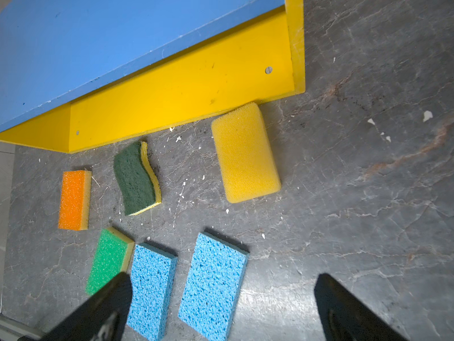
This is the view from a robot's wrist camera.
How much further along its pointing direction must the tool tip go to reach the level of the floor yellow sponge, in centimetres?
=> 16.9cm
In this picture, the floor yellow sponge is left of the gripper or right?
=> Right
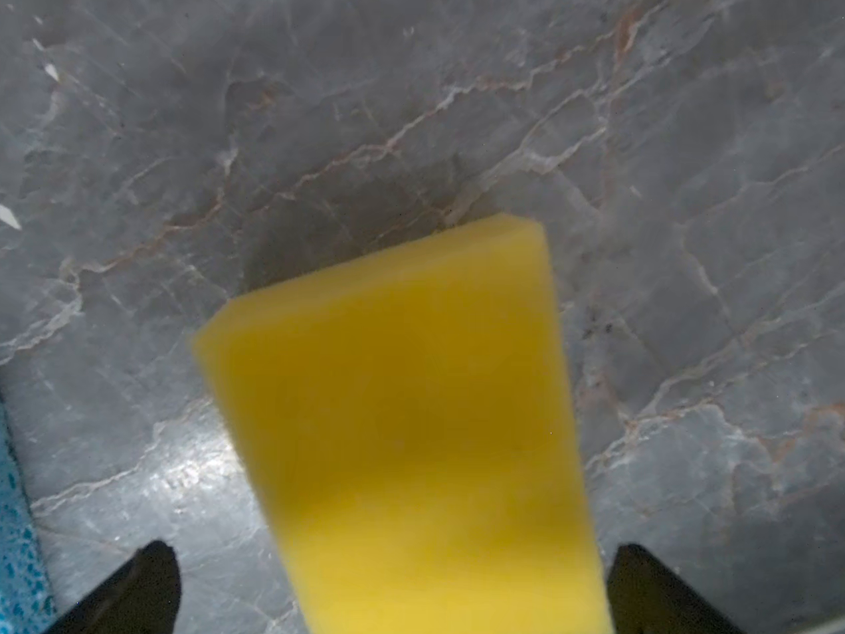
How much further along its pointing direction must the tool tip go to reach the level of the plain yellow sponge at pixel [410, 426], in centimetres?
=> 0.7cm
